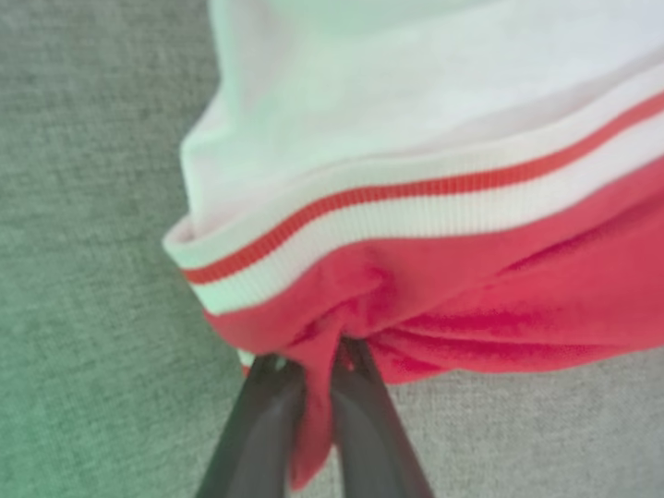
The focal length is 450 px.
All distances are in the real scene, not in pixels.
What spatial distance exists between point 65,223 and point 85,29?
32mm

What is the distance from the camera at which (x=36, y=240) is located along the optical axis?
0.249 feet

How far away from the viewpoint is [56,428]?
89 mm

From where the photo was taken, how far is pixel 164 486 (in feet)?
0.335

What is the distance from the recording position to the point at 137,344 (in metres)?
0.087

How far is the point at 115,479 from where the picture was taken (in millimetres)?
98

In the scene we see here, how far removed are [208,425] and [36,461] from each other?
3.5 centimetres

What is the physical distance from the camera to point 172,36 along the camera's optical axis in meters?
0.069

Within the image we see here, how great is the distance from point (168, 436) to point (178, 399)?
0.033 ft

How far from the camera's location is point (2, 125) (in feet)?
0.225

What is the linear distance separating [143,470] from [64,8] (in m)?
0.092

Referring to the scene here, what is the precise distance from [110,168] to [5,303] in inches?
1.23

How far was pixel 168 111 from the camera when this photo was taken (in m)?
0.073

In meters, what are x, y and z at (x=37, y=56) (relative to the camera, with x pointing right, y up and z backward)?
(-0.045, 0.030, -0.067)

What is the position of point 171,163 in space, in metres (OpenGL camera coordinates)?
(-0.027, 0.014, -0.076)

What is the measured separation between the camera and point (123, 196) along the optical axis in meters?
0.076

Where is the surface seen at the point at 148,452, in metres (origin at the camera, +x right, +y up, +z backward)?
(-0.040, -0.044, -0.098)
